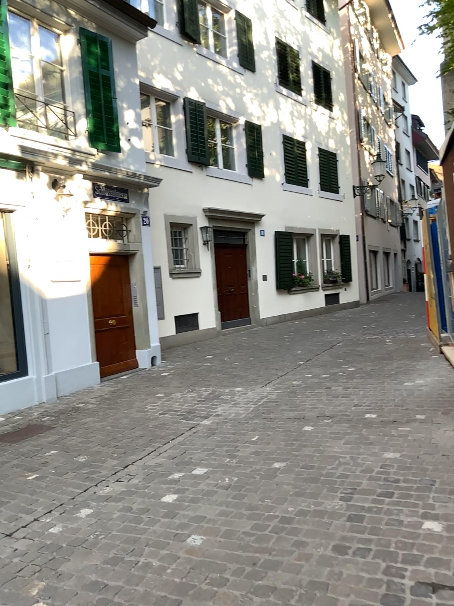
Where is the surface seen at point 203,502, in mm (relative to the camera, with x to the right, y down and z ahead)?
(-138, 1259, 3090)

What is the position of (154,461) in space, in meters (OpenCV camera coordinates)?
(-0.56, 1.28, 3.90)

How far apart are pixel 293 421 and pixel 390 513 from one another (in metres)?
1.88

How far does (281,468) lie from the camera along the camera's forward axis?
348 cm

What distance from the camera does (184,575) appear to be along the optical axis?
2.32 meters

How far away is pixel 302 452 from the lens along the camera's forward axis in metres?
3.76

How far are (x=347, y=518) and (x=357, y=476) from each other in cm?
57

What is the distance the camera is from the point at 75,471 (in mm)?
3852

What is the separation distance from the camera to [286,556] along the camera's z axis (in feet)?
7.86

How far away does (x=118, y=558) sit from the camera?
8.28 ft

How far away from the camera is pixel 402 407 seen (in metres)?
4.61

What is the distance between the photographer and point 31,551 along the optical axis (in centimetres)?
269

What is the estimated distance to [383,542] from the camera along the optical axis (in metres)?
2.42

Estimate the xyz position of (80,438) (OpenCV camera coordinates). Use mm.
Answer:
(-1357, 1319, 4699)
